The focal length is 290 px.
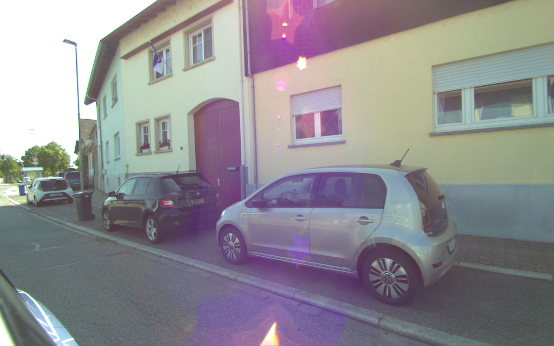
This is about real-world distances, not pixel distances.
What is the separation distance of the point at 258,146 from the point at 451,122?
15.6 feet

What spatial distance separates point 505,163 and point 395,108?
218cm

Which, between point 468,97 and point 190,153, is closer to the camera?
point 468,97

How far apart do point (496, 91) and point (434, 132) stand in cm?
520

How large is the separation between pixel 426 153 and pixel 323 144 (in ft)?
7.46

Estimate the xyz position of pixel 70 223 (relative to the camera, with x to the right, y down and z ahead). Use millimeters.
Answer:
(-6632, 1651, 9434)

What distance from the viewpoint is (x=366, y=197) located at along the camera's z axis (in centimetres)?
320

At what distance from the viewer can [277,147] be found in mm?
7983

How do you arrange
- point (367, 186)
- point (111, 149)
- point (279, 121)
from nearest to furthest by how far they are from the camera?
1. point (367, 186)
2. point (279, 121)
3. point (111, 149)

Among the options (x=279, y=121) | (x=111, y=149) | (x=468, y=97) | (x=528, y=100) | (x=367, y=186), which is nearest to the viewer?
(x=367, y=186)

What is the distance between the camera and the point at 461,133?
5.47m

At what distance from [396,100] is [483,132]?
1.71 m

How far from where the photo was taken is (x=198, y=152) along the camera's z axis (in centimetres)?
1046

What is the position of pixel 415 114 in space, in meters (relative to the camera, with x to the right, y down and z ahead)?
(2.95, -1.15, 5.95)

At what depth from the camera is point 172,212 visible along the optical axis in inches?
233

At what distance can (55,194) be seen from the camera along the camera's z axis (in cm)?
1504

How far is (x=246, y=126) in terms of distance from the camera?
8.63m

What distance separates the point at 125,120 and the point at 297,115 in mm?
9173

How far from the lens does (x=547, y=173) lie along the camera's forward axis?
15.9ft

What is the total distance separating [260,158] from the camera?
833cm

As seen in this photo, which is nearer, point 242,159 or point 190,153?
point 242,159

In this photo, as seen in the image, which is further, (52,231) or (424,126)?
(52,231)

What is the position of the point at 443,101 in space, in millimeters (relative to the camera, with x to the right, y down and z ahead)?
(3570, -1429, 6030)
